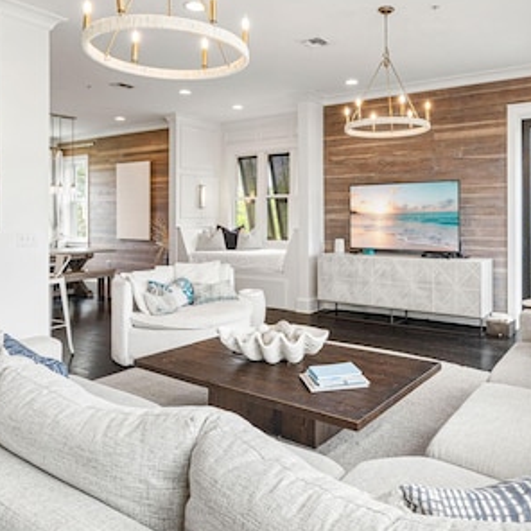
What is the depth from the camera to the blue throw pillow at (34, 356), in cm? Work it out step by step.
Opposite edges: (2, 341), (68, 374)
Actual span parallel to the image plane ≈ 31.6 cm
Span in pixels = √((68 - 2)² + (374 - 341)²) = 74 px
Focal length ≈ 510 px
Depth = focal length × actual span / span in pixels = 510 × 31.6 / 74 = 217.8 cm
